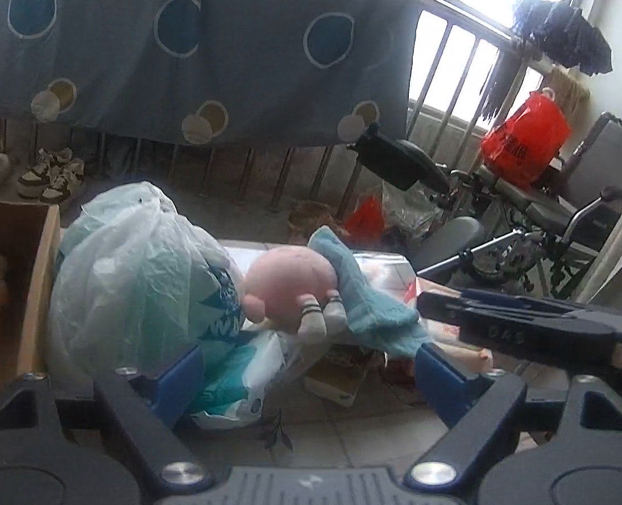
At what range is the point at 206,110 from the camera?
1.449m

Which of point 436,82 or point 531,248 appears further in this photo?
point 436,82

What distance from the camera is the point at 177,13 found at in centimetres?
123.6

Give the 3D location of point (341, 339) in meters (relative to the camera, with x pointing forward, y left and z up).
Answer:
(0.442, -0.032, -0.092)

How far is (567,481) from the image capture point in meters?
0.053

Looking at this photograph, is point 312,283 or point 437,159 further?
point 437,159

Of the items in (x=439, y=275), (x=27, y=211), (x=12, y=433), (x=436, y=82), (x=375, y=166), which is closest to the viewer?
(x=12, y=433)

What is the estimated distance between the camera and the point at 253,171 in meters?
1.703

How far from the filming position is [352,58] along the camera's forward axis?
4.830ft

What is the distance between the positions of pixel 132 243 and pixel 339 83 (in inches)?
54.10

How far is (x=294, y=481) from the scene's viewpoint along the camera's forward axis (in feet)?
0.198

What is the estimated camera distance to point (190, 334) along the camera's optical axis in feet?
1.105

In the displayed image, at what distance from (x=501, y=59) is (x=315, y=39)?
840 millimetres

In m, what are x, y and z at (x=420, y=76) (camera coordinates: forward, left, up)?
(1.615, -0.453, 0.728)

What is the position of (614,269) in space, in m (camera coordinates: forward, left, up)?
(0.894, -0.784, -0.043)

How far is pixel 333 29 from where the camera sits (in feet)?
4.591

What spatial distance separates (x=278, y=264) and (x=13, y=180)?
4.623ft

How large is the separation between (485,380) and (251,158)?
5.341 feet

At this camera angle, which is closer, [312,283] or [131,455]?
[131,455]

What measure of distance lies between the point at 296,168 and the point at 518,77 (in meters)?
1.091

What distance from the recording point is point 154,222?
34.0 cm

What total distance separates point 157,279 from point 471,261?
909mm

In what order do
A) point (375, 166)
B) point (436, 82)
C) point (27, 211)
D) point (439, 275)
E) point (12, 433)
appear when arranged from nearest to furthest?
point (12, 433) < point (27, 211) < point (439, 275) < point (375, 166) < point (436, 82)
